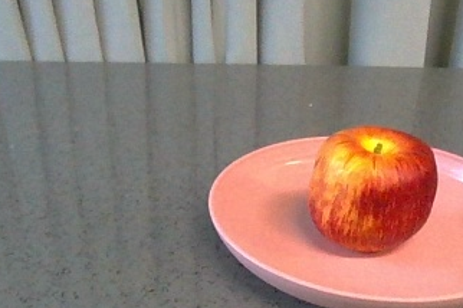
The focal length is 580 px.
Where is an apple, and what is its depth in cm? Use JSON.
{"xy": [373, 186], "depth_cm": 29.4}
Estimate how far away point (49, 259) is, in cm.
33.2
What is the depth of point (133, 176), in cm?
43.5
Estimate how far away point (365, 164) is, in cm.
29.5
